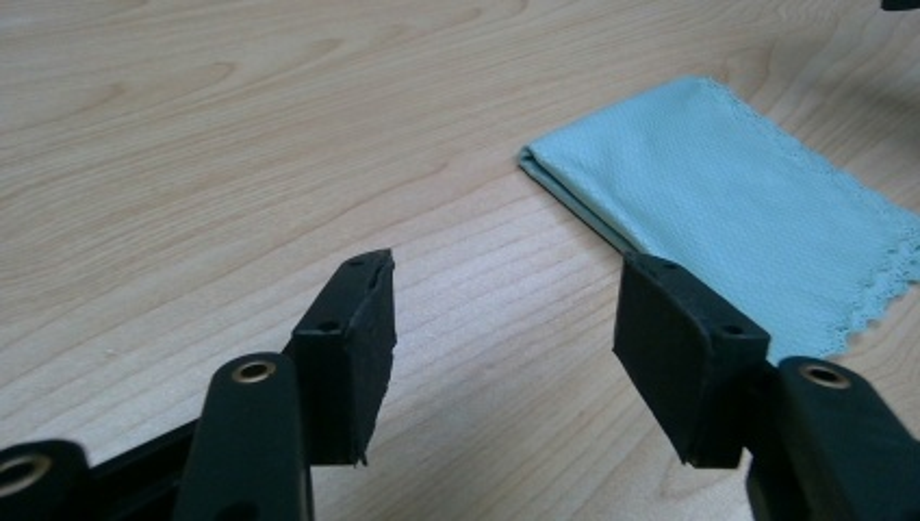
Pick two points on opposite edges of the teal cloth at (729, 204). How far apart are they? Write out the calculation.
Real span ≈ 12.7 cm
Endpoints: (601, 111), (880, 314)
Span in the image = √((880 - 601)² + (314 - 111)²) = 345 px
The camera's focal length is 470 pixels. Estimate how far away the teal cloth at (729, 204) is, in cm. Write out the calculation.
Distance = focal length × real span / span in the image = 470 × 12.7 / 345 = 17.3 cm
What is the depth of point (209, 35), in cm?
21.1
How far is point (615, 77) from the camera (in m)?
0.237
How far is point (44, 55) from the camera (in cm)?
18.8
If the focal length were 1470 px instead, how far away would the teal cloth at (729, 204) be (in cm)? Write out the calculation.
Distance = focal length × real span / span in the image = 1470 × 12.7 / 345 = 54.1 cm
